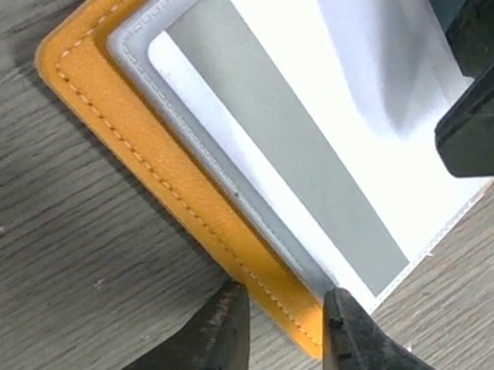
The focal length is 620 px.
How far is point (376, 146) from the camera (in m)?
0.14
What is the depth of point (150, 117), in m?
0.12
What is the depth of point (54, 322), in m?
0.13
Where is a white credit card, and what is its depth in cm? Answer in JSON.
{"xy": [284, 53], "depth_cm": 12.0}
